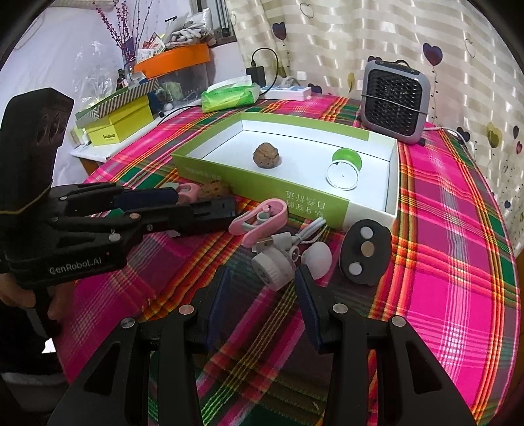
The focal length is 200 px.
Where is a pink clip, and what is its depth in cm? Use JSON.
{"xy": [270, 215], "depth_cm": 16.5}
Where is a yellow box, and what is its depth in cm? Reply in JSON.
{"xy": [117, 126], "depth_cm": 40.8}
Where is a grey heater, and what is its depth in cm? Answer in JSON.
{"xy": [395, 90], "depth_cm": 21.0}
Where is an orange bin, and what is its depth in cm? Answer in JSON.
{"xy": [182, 56], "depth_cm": 43.9}
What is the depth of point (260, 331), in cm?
11.4
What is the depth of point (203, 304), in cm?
8.0
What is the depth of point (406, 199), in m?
0.17
